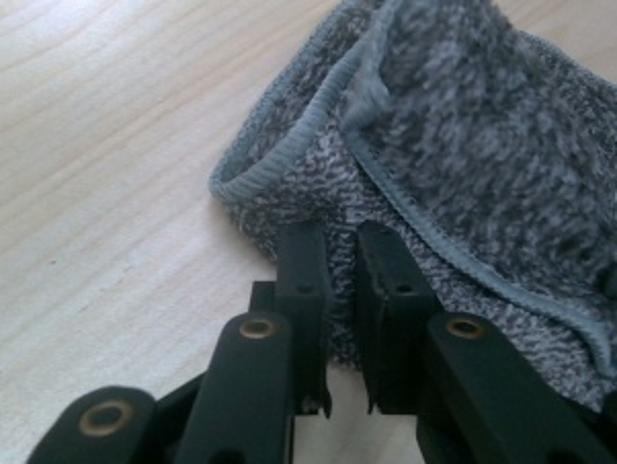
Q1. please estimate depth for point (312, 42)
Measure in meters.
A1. About 0.131 meters.

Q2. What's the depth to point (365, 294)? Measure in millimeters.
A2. About 81 millimeters.

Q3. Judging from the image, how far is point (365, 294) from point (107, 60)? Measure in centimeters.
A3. About 10.5 centimeters.

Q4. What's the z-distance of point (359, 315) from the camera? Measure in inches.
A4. About 3.4 inches.

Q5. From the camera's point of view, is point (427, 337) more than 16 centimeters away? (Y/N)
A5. N.

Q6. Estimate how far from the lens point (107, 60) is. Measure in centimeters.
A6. About 12.9 centimeters.

